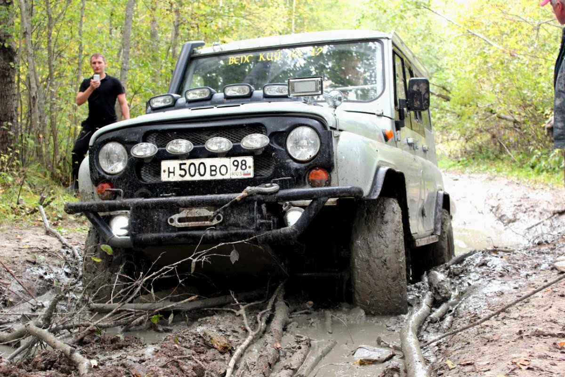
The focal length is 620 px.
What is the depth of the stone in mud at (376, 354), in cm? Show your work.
Edge pixels: (352, 354), (395, 354)
Physical span ≈ 21.1 cm
Span in the image = 395 - 352 = 43 px
Distance = focal length × physical span / span in the image = 620 × 21.1 / 43 = 304.2 cm
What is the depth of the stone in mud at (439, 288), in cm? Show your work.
Edge pixels: (435, 270), (444, 301)
Physical span ≈ 23.6 cm
Span in the image = √((444 - 435)² + (301 - 270)²) = 32 px
Distance = focal length × physical span / span in the image = 620 × 23.6 / 32 = 457.2 cm
